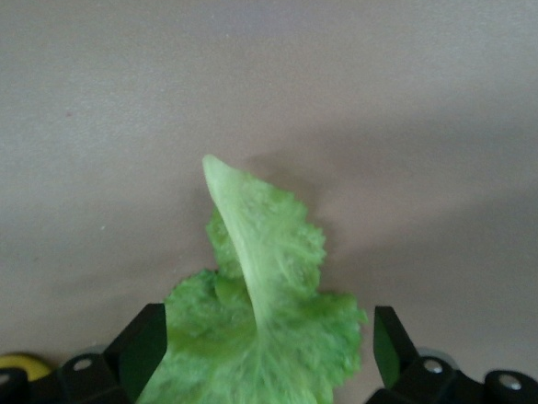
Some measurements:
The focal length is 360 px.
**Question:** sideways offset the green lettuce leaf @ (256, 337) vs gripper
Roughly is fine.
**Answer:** 1 cm left.

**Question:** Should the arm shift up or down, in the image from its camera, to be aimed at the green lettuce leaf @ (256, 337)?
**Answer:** Down.

